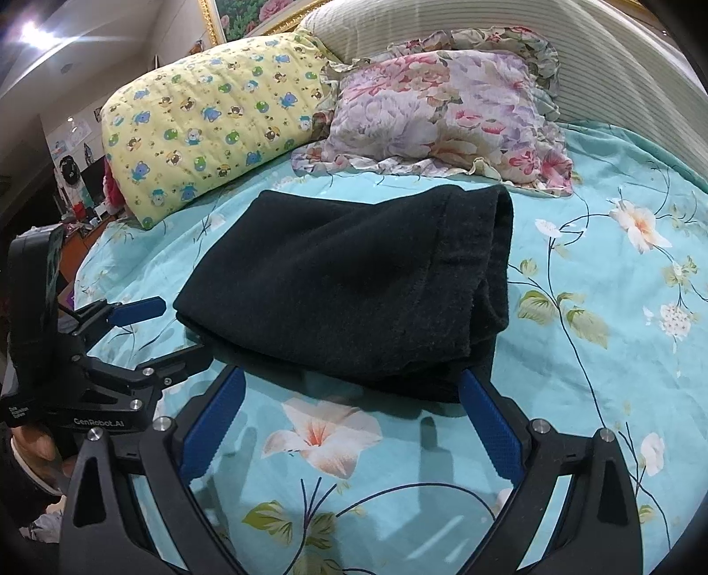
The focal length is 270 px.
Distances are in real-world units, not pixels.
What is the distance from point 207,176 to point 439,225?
438 millimetres

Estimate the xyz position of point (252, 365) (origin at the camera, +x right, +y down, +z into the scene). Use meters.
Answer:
(-0.076, 0.056, 0.193)

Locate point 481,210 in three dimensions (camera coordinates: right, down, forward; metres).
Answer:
(0.068, -0.043, 0.127)

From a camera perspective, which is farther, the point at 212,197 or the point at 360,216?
the point at 212,197

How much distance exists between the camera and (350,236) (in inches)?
6.47

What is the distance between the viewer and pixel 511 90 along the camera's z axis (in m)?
0.253

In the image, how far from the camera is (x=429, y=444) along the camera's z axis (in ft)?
0.434

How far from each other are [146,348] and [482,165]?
458 mm

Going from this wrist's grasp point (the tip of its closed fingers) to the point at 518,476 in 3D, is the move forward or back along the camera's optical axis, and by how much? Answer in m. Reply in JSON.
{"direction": "back", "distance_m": 0.073}

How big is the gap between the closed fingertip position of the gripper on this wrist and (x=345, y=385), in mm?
48

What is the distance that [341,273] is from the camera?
15.7 centimetres

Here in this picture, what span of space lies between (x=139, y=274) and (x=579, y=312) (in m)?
0.553

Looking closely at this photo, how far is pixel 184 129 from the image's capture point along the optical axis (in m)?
0.351

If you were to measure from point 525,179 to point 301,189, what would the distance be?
0.332 metres

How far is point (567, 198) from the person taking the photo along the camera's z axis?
24.9cm

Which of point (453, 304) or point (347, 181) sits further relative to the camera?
point (347, 181)

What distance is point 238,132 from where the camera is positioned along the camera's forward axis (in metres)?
0.400

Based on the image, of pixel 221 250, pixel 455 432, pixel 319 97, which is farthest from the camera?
pixel 319 97

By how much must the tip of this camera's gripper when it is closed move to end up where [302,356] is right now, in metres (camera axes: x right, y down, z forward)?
(-0.029, 0.000, 0.021)

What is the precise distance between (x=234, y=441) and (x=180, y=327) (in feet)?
0.492

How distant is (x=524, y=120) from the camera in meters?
0.259

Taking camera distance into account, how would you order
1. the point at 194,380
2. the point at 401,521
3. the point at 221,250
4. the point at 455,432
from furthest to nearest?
the point at 221,250 → the point at 194,380 → the point at 455,432 → the point at 401,521

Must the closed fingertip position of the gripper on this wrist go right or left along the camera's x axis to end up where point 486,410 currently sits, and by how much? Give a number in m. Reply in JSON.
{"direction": "right", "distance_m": 0.049}

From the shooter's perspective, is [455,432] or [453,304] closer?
[453,304]

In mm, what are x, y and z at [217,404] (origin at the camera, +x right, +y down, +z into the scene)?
(-49, 41, 85)

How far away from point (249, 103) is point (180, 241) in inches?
11.28

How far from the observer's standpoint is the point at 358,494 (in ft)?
0.388
